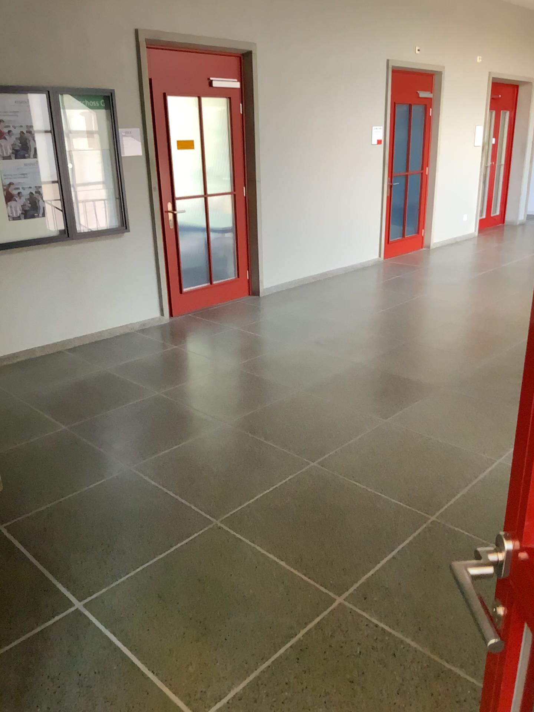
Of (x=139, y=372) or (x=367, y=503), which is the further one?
(x=139, y=372)

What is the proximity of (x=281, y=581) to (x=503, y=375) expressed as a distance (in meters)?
2.56

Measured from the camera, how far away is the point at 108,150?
4.83 metres

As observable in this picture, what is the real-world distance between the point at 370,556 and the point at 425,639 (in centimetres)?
44

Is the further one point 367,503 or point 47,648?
point 367,503

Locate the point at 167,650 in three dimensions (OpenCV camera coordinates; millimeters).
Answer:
(-328, 1004, 1964)

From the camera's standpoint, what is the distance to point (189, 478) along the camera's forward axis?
297 centimetres

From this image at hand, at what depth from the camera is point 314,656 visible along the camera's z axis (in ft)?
6.36

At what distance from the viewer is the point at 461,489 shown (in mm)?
2795

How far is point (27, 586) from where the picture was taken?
2.26m

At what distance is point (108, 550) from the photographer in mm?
2451

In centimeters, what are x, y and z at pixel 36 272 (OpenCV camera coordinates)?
(-181, -60, 467)

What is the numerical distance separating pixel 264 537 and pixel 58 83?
3728 millimetres

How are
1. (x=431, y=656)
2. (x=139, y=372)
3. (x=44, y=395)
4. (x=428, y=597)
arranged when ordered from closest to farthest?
(x=431, y=656)
(x=428, y=597)
(x=44, y=395)
(x=139, y=372)

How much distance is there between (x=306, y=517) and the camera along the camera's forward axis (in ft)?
8.66

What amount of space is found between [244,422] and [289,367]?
3.09ft

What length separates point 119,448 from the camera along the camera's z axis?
10.8ft

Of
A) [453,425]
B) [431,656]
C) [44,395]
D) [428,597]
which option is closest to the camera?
[431,656]

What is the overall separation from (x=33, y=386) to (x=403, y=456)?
2.56 meters

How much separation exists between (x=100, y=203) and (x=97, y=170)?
26 centimetres

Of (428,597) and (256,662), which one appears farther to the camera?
(428,597)

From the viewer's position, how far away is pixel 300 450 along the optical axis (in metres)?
3.22

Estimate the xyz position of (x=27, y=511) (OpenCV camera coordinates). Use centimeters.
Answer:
(-109, 75, 272)
